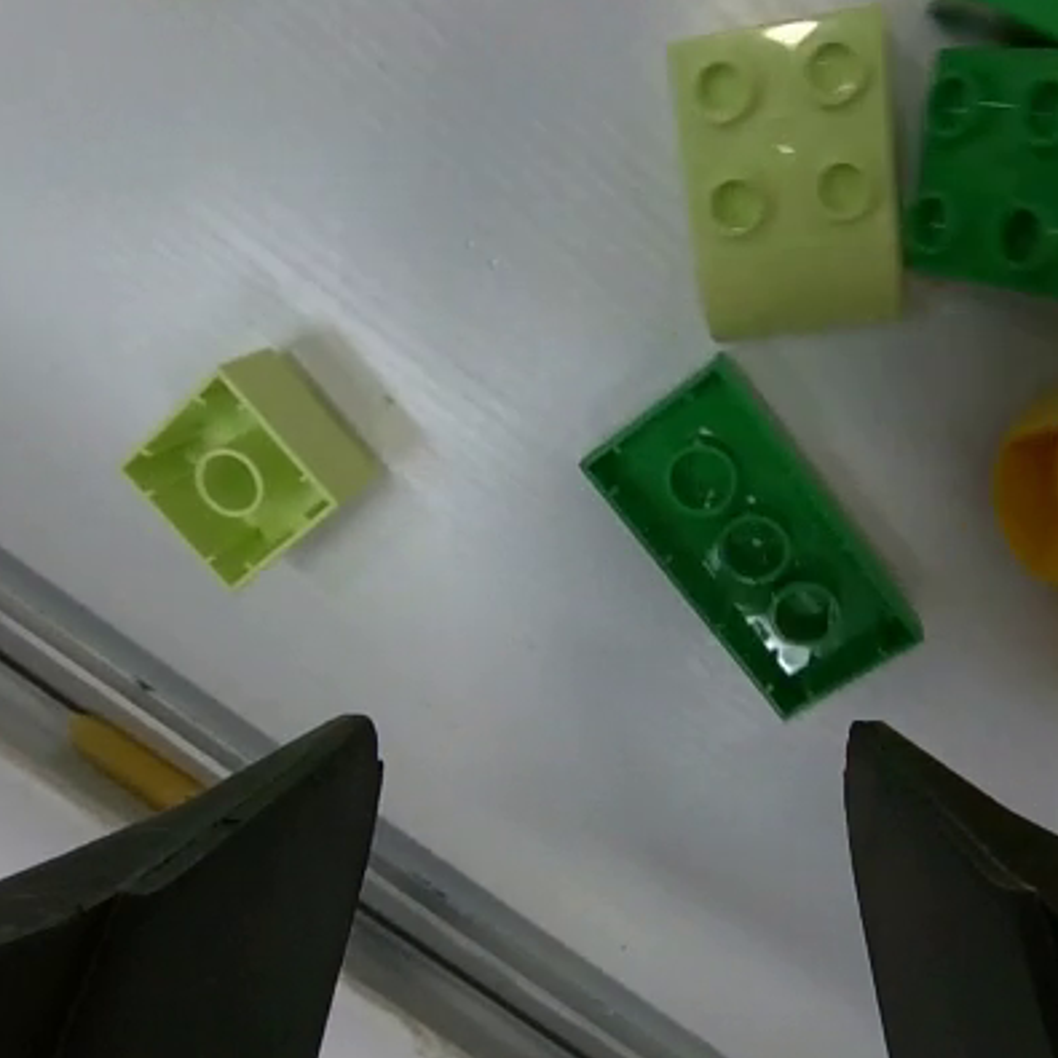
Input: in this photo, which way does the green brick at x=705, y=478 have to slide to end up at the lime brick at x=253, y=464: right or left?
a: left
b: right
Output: a
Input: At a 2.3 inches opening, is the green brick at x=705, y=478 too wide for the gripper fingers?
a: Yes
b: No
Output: b
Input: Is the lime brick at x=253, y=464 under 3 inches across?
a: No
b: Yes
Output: b
